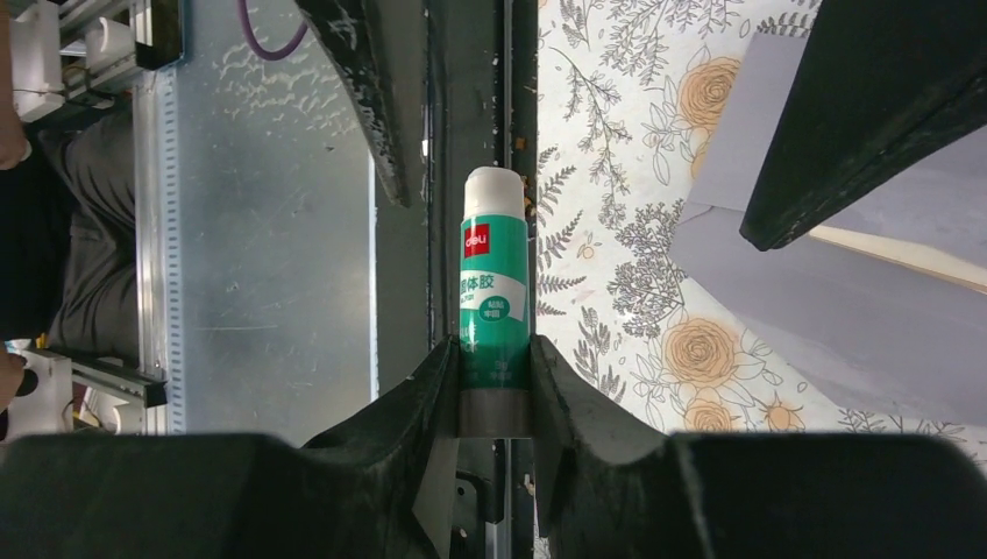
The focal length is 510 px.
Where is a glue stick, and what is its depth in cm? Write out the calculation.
Pixel: (495, 323)
Edge pixels: (493, 168), (495, 437)
Size in pixels = √((495 − 493)² + (437 − 168)²) = 269 px
Physical size ≈ 7.6 cm
Distance from the camera = focal length × physical size / size in pixels = 510 × 7.6 / 269 = 14.4 cm
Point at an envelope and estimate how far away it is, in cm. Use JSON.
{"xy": [875, 326], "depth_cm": 24.5}
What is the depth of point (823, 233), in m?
0.254
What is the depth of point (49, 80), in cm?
73.4
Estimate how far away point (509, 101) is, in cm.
35.6
